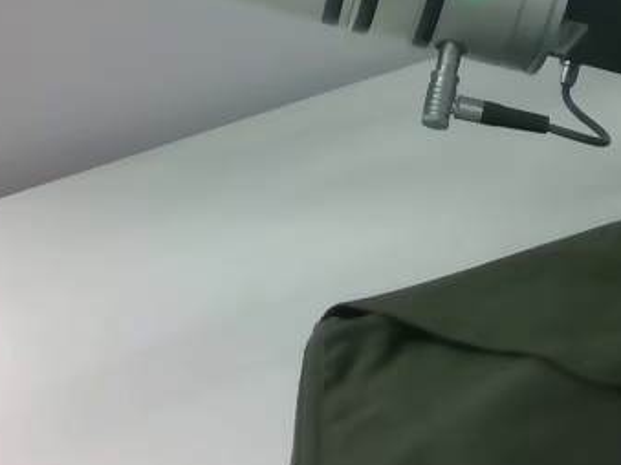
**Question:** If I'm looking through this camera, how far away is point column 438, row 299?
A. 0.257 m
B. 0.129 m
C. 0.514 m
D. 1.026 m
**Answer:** C. 0.514 m

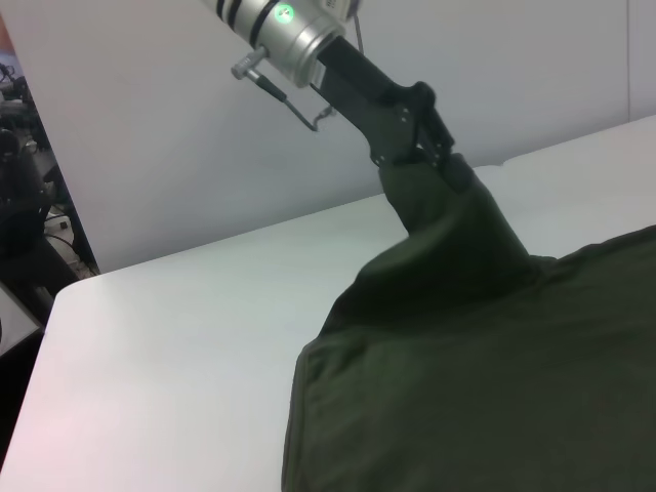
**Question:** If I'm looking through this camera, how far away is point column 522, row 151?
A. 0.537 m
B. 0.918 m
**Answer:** B. 0.918 m

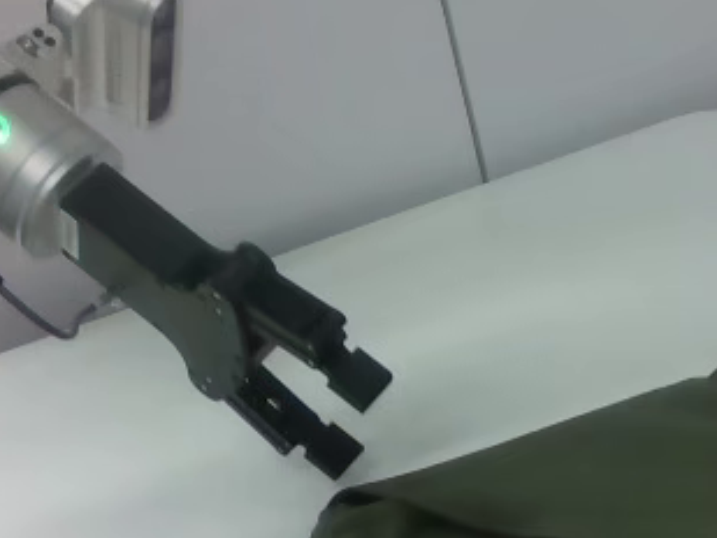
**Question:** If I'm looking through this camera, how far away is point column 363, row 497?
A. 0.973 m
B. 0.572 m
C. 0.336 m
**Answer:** B. 0.572 m

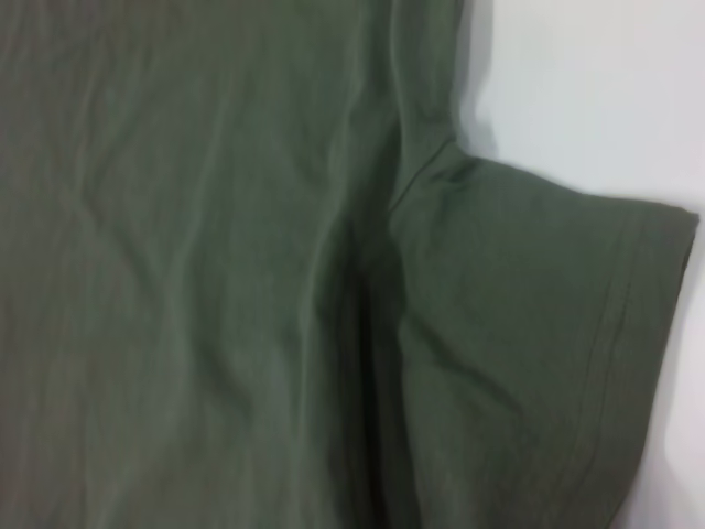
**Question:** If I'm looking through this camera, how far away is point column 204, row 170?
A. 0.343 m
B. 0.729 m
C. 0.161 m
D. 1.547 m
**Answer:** A. 0.343 m

